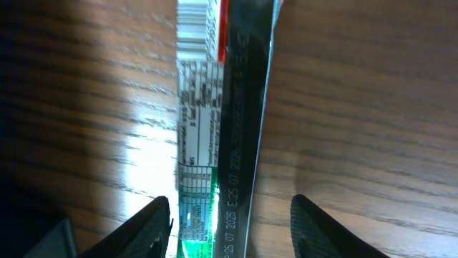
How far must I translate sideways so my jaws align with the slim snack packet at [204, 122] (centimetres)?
0.7 centimetres left

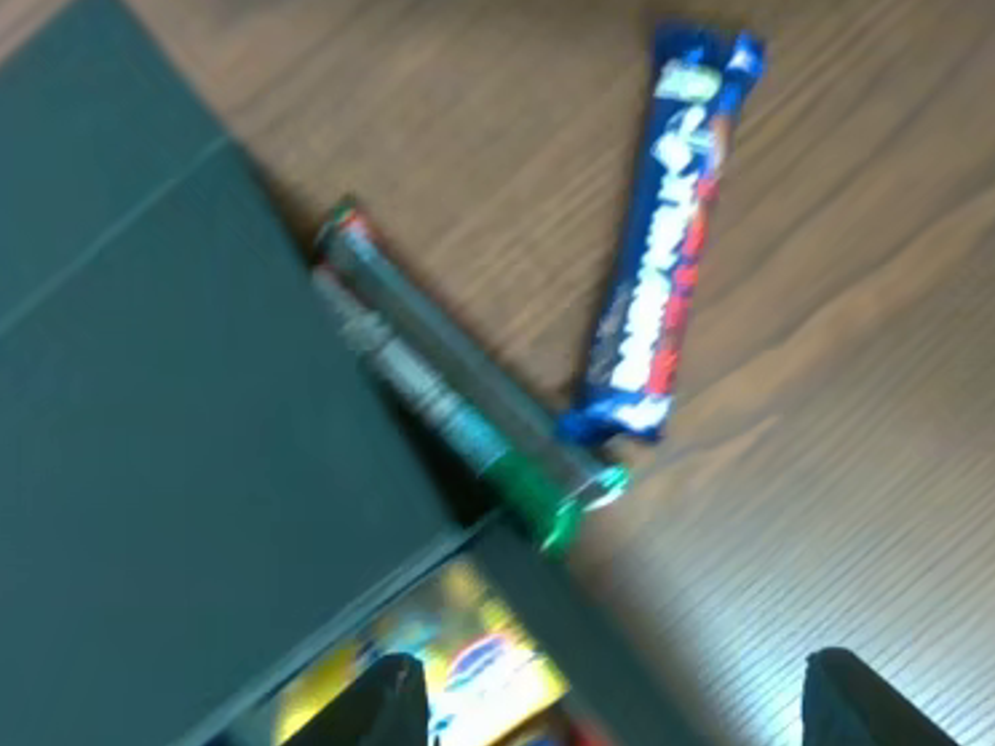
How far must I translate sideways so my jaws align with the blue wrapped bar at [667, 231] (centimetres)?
1.9 centimetres right

